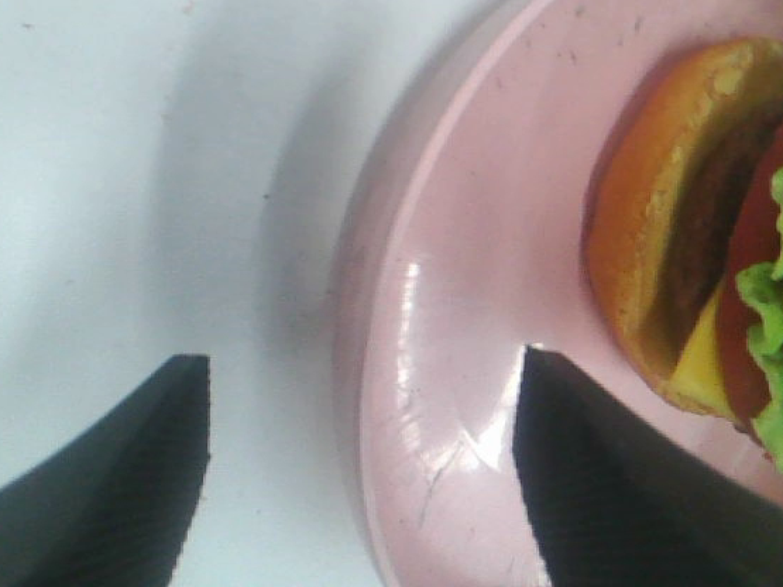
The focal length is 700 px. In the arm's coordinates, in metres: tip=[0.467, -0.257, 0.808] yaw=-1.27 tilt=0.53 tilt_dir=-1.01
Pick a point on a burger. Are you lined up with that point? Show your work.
Burger: at (704, 234)
Spot straight below the gripper: (256, 313)
Error right in the picture ≈ 0.095 m
Error up in the picture ≈ 0.017 m
Picture right, in the arm's axes = (cos(yaw), sin(yaw)) = (cos(-1.27), sin(-1.27)) = (0.296, -0.955)
Picture up, in the arm's axes = (-sin(yaw), cos(yaw)) = (0.955, 0.296)
Move = error right * picture right + error up * picture up = 0.095 * (0.296, -0.955) + 0.017 * (0.955, 0.296) = (0.044, -0.086) m
Target = tip + move = (0.467, -0.257) + (0.044, -0.086) = (0.511, -0.343) m
Distance to move = sqrt(0.044^2 + (-0.086)^2) = 0.097 m
Lined up (within 0.02 m)? 0.097 >= 0.02, so no
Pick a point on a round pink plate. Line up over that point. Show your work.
Round pink plate: at (477, 332)
Spot straight below the gripper: (256, 313)
Error right in the picture ≈ 0.060 m
Error up in the picture ≈ -0.015 m
Picture right, in the arm's axes = (cos(yaw), sin(yaw)) = (cos(-1.27), sin(-1.27)) = (0.296, -0.955)
Picture up, in the arm's axes = (-sin(yaw), cos(yaw)) = (0.955, 0.296)
Move = error right * picture right + error up * picture up = 0.060 * (0.296, -0.955) + (-0.015) * (0.955, 0.296) = (0.003, -0.062) m
Target = tip + move = (0.467, -0.257) + (0.003, -0.062) = (0.470, -0.319) m
Distance to move = sqrt(0.003^2 + (-0.062)^2) = 0.062 m
Lined up before moving (within 0.02 m)? 0.062 >= 0.02, so no
